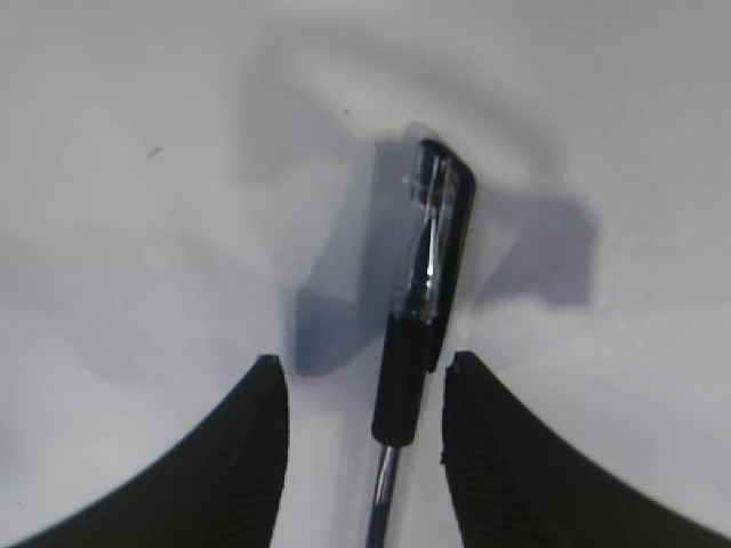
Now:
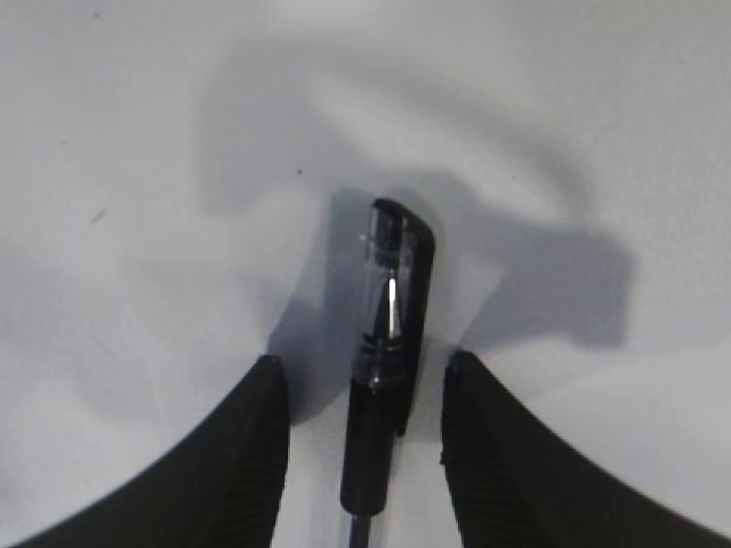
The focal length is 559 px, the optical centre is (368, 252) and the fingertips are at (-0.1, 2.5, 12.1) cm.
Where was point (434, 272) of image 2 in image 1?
[472, 214]
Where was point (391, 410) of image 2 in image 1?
[424, 345]
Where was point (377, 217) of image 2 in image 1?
[423, 155]
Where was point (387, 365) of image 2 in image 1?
[425, 301]
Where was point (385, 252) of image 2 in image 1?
[430, 190]
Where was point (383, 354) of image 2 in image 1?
[421, 289]
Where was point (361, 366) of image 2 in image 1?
[399, 301]
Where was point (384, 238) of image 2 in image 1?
[430, 175]
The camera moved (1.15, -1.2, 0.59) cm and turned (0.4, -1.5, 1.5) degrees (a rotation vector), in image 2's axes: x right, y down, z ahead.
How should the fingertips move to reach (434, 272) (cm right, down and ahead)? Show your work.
In image 1: (472, 214)
Lens distortion: small
With the camera's turn undone = (472, 214) rotated by (-0.4, 1.5, -1.5) degrees = (486, 215)
Shift in y = 215 - 272 = -57 px
Pixels from centre = 215 - 252 = -37 px
Depth = (focal length · move down - pixels from centre · move ahead) / shift = (559 · (-1.2) - (-37) · 0.59) / (-57) = (-670.8 - (-21.83)) / (-57) = -648.97 / (-57) = 11.4 cm
Right of the camera = (x - centre x) · depth / focal length = (434 - 368) · 11.4 / 559 = 1.3 cm
Down from the camera = (y - centre y) · depth / focal length = (272 - 252) · 11.4 / 559 = 0.4 cm
From the fingertips = (right, down, depth) - fingertips = (1.3, 0.4, 11.4) - (-0.1, 2.5, 12.1) = (1.4, -2.1, -0.7) cm
Would the fingertips close on that exact spot? no
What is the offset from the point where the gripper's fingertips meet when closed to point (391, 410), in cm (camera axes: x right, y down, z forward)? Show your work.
In image 1: (424, 345)
Lens distortion: small
With the camera's turn undone = (424, 345) rotated by (-0.4, 1.5, -1.5) degrees = (441, 348)
Shift in y = 348 - 410 = -62 px
Pixels from centre = 348 - 252 = 96 px
Depth = (focal length · move down - pixels from centre · move ahead) / shift = (559 · (-1.2) - 96 · 0.59) / (-62) = (-670.8 - 56.64) / (-62) = -727.44 / (-62) = 11.7 cm
Right of the camera = (x - centre x) · depth / focal length = (391 - 368) · 11.7 / 559 = 0.5 cm
Down from the camera = (y - centre y) · depth / focal length = (410 - 252) · 11.7 / 559 = 3.3 cm
From the fingertips = (right, down, depth) - fingertips = (0.5, 3.3, 11.7) - (-0.1, 2.5, 12.1) = (0.6, 0.8, -0.4) cm
Would the fingertips close on that exact spot? yes
